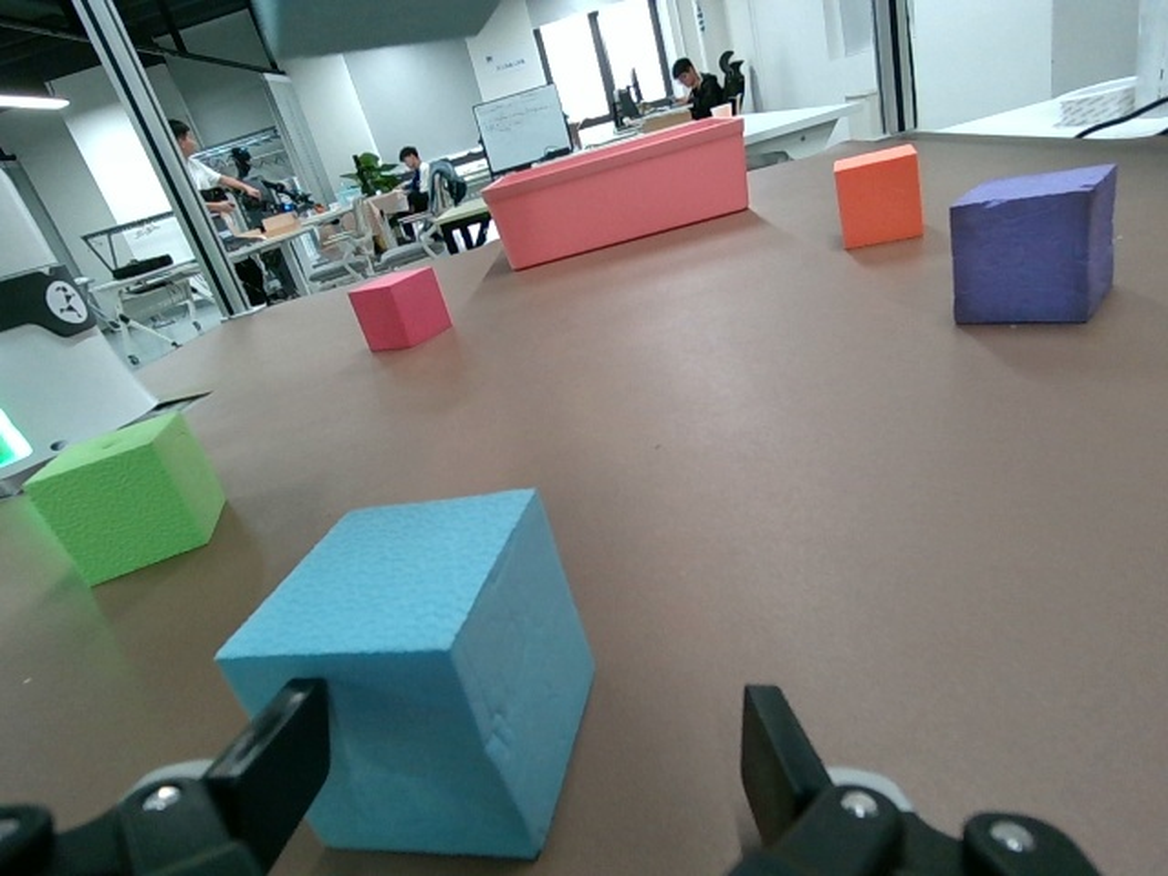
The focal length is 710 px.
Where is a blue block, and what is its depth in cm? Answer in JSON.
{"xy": [1032, 236], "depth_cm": 32.8}
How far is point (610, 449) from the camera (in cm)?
34.5
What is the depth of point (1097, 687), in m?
0.160
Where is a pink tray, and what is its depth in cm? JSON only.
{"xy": [676, 177], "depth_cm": 85.5}
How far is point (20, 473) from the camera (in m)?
0.567
